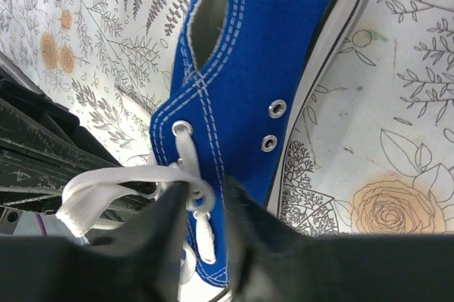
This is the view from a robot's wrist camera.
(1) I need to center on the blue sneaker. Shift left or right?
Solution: Right.
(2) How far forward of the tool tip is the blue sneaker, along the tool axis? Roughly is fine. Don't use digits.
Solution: Three centimetres.
